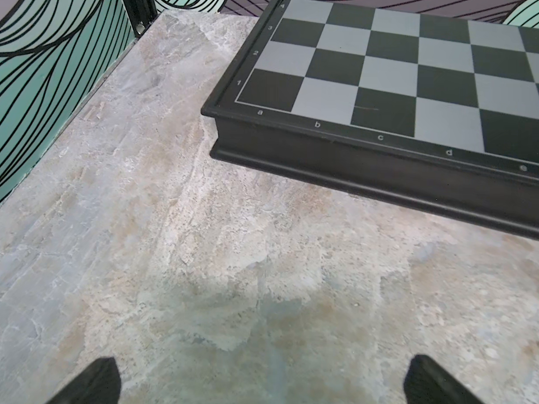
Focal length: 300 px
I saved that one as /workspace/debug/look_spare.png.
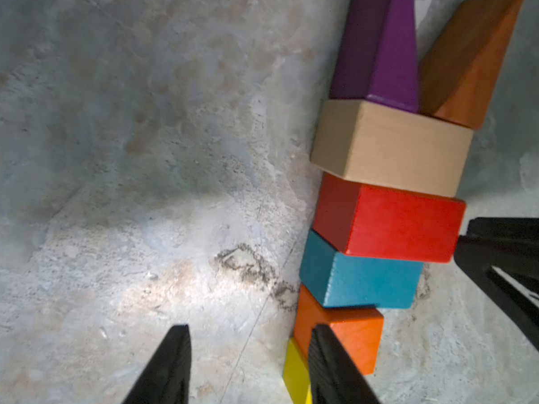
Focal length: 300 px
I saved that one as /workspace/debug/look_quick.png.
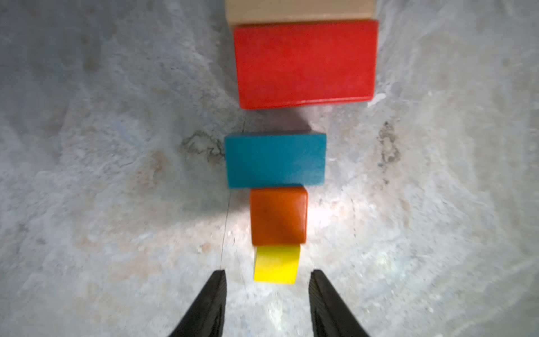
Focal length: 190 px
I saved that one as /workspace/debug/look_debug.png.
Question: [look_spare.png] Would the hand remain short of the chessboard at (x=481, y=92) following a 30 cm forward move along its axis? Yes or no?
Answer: no

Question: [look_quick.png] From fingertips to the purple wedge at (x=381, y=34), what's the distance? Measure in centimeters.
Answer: about 11.0 cm

